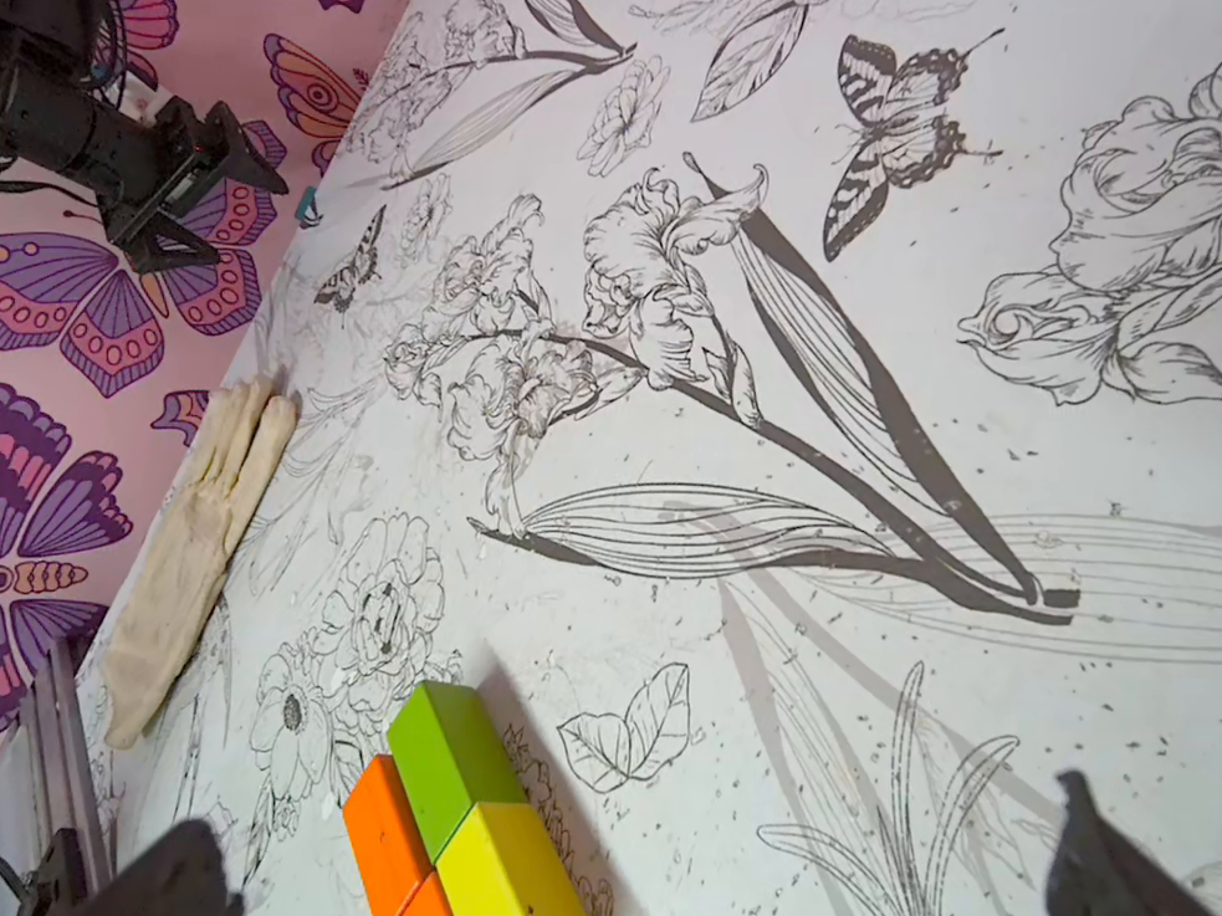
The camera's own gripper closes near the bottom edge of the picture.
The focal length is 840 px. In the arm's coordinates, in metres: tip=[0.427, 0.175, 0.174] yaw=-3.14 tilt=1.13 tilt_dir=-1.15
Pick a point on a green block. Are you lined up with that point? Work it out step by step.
Green block: at (441, 735)
Spot straight below the gripper: (1071, 890)
Offset right in the picture ~ -0.214 m
Offset up in the picture ~ 0.049 m
Picture right, in the arm's axes = (cos(yaw), sin(yaw)) = (cos(-3.14), sin(-3.14)) = (-1.000, -0.002)
Picture up, in the arm's axes = (-sin(yaw), cos(yaw)) = (0.002, -1.000)
Move = offset right * picture right + offset up * picture up = -0.214 * (-1.000, -0.002) + 0.049 * (0.002, -1.000) = (0.214, -0.049) m
Target = tip + move = (0.427, 0.175) + (0.214, -0.049) = (0.641, 0.126) m
Length of the move = sqrt(0.214**2 + (-0.049)**2) = 0.220 m
Lined up (within 0.02 m)? 0.220 >= 0.02, so no
